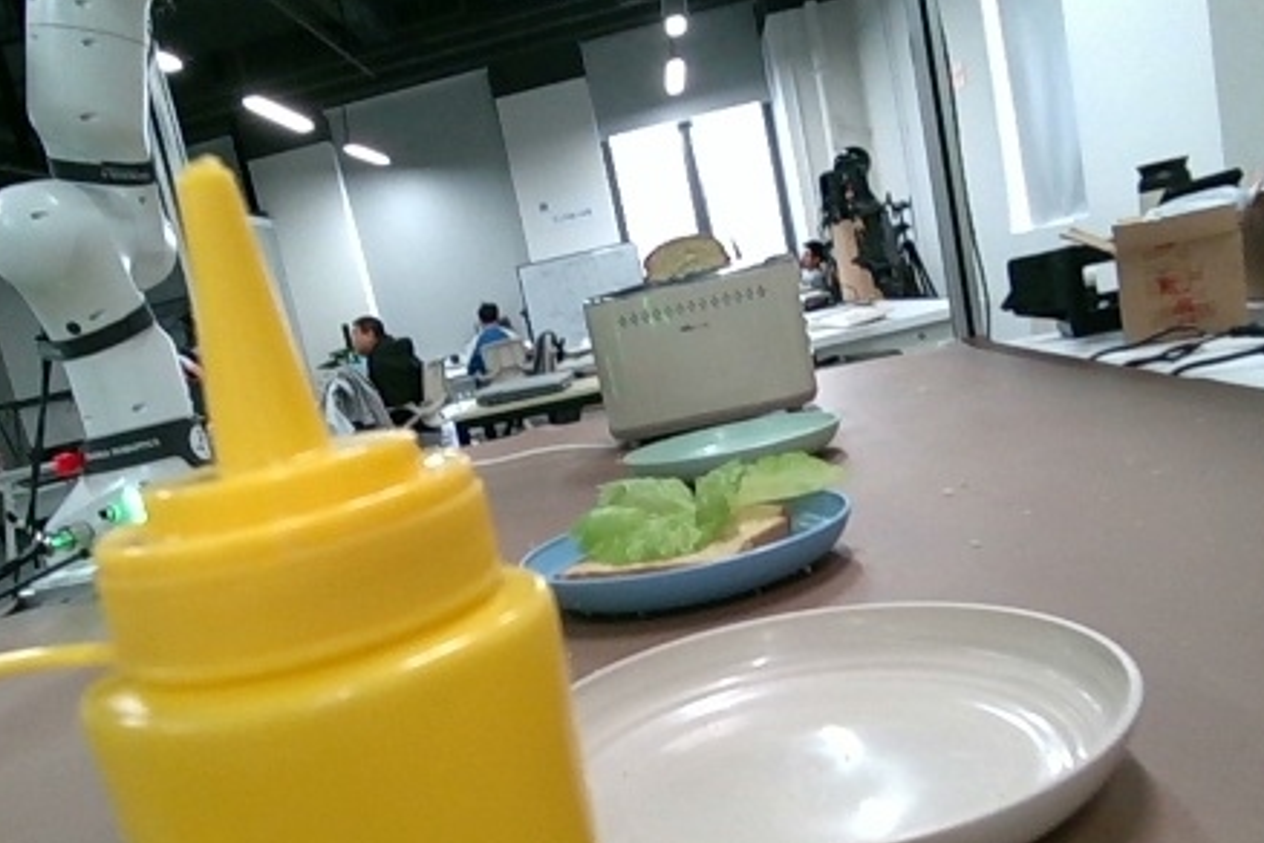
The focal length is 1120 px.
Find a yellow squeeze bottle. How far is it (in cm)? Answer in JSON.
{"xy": [333, 728], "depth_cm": 9.0}
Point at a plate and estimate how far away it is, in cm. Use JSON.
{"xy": [821, 757], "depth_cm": 36.6}
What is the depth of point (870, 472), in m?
0.858
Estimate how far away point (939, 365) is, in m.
1.478
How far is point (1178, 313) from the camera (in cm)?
127.5
